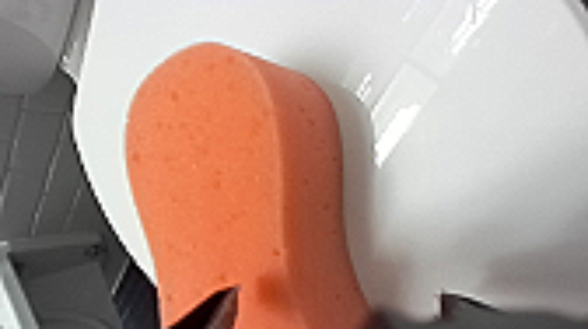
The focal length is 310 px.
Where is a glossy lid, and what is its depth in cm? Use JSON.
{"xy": [491, 166], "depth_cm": 13.2}
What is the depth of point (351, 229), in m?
0.17
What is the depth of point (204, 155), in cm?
14.9
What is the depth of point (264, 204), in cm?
13.2
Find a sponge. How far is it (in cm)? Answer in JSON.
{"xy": [236, 183], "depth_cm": 14.0}
